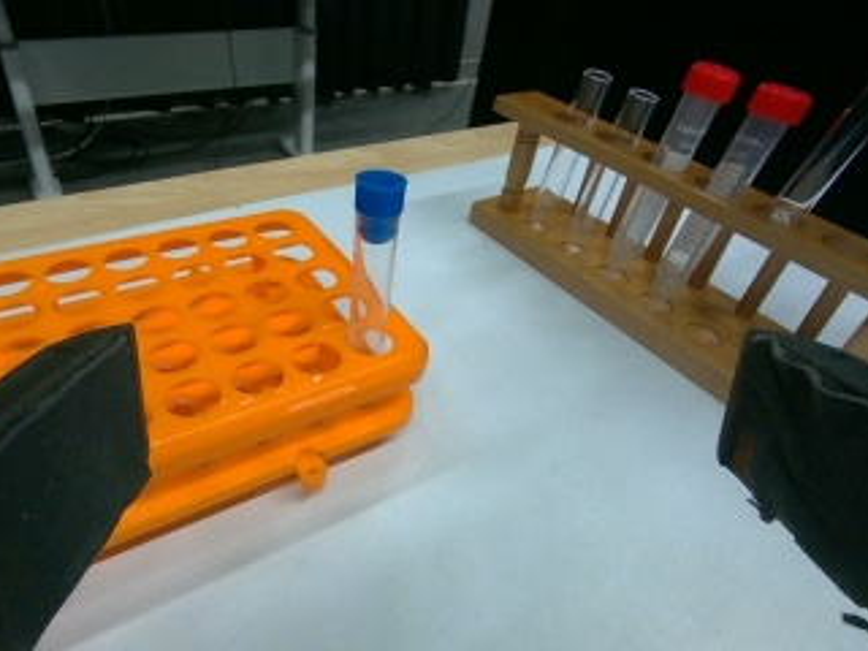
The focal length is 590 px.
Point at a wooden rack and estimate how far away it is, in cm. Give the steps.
Location: (695, 326)
Edge pixels: (660, 357), (728, 203)
Size in pixels = sqrt((728 - 660)**2 + (357 - 203)**2) = 168 px
True size ~ 8.4 cm
Depth = focal length * true size / size in pixels = 590 * 8.4 / 168 = 29.5 cm
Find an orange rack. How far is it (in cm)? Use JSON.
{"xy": [269, 400], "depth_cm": 19.5}
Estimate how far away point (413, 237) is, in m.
0.380
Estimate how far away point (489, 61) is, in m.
1.428
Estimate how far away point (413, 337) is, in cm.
22.6
